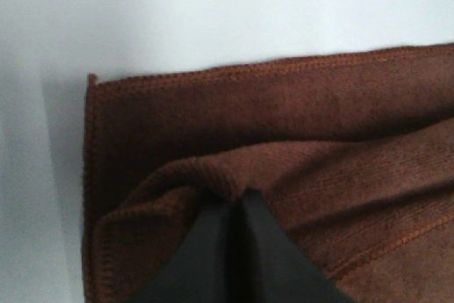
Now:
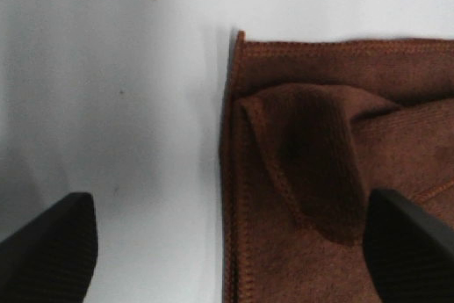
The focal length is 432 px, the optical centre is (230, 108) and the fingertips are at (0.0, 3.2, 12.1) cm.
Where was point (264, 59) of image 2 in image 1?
[116, 100]
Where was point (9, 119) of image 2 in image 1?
out of view
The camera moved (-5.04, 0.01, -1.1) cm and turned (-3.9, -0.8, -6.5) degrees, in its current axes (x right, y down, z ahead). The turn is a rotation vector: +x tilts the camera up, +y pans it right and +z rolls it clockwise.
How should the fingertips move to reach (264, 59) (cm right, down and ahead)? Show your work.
Match in image 1: (116, 100)
Lens distortion: small
With the camera's turn undone = (116, 100) rotated by (3.9, 0.8, 6.5) degrees = (125, 58)
Disparity in x = 125 − 264 = -139 px
Pixels from centre = 125 − 230 = -105 px
Depth = (focal length × move right − pixels from centre × move ahead) ÷ disparity = (432 × (-5.04) − (-105) × (-1.1)) ÷ (-139) = (-2177.28 − 115.5) ÷ (-139) = -2292.78 ÷ (-139) = 16.5 cm
Right of the camera = (x − centre x) × depth ÷ focal length = (264 − 230) × 16.5 ÷ 432 = 1.3 cm
Down from the camera = (y − centre y) × depth ÷ focal length = (59 − 108) × 16.5 ÷ 432 = -1.9 cm
Offset = (right, down, depth) − fingertips = (1.3, -1.9, 16.5) − (0.0, 3.2, 12.1) = (1.3, -5.1, 4.4) cm
Between the fingers? no
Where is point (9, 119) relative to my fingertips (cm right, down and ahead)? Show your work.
Match in image 1: out of view, so can't triangulate
Estimated depth ≈ 12.6 cm
Right of the camera = (x − centre x) × depth ÷ focal length = (9 − 230) × 12.6 ÷ 432 = -6.4 cm
Down from the camera = (y − centre y) × depth ÷ focal length = (119 − 108) × 12.6 ÷ 432 = 0.3 cm
Offset = (right, down, depth) − fingertips = (-6.4, 0.3, 12.6) − (0.0, 3.2, 12.1) = (-6.4, -2.9, 0.5) cm
Between the fingers? no
